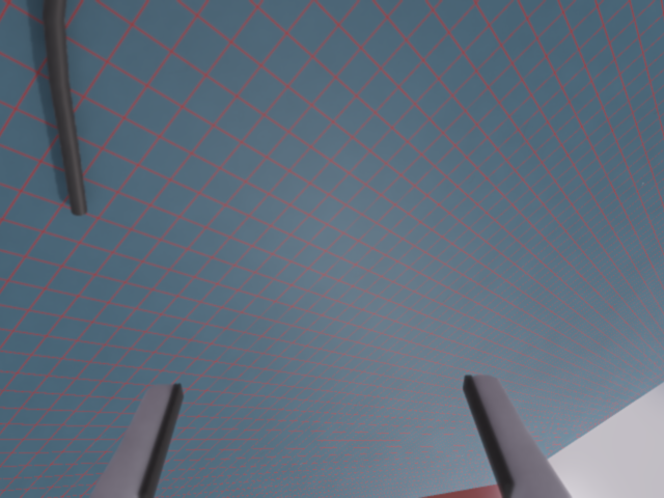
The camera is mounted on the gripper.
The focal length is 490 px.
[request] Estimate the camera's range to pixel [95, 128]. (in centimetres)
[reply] ~12.7 cm
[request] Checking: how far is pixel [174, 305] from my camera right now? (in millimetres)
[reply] ~189 mm
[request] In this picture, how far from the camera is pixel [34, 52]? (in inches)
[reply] ~4.3 in
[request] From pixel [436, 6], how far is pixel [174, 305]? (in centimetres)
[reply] ~13.9 cm
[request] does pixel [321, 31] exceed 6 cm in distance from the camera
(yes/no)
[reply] yes
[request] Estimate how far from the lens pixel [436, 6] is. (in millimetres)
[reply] ~147 mm
